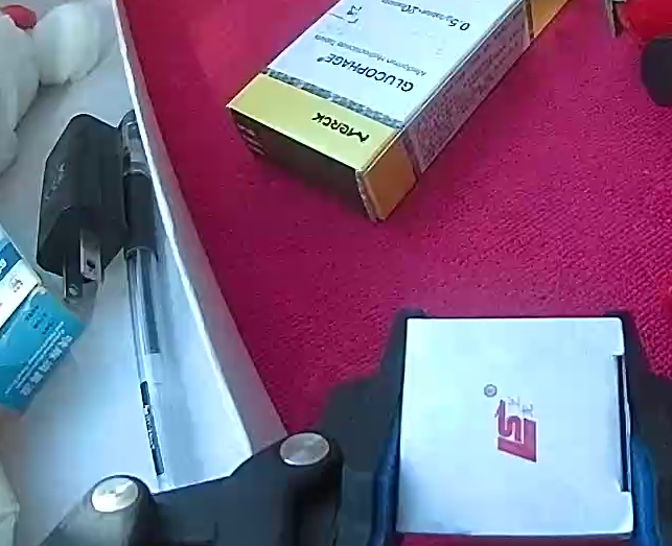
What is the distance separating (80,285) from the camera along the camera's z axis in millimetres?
179

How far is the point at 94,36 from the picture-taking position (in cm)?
24.6

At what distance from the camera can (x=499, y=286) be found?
0.505 feet

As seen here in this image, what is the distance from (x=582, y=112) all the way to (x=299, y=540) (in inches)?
5.78

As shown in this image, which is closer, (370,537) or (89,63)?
(370,537)

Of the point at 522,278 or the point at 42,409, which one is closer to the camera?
the point at 522,278

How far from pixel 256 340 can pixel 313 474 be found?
85 millimetres

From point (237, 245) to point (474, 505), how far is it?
119 millimetres

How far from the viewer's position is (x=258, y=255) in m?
0.18

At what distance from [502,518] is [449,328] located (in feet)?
0.10

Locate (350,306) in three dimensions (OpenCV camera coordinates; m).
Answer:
(0.004, 0.008, 0.164)

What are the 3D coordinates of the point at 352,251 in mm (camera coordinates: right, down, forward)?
(4, -6, 173)

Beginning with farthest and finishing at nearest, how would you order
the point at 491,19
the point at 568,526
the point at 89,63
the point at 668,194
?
1. the point at 89,63
2. the point at 491,19
3. the point at 668,194
4. the point at 568,526

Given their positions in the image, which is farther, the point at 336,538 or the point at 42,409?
the point at 42,409

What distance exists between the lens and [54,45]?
0.24 meters

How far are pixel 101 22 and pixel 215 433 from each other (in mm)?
190

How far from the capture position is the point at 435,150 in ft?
0.58

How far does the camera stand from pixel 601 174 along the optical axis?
16.0cm

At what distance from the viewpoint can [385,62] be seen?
175 mm

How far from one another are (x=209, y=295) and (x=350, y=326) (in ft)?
0.12

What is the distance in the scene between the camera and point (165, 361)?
0.557ft

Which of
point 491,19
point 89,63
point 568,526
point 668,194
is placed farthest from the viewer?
point 89,63

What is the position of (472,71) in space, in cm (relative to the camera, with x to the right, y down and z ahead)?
(3.8, -5.7, 17.4)
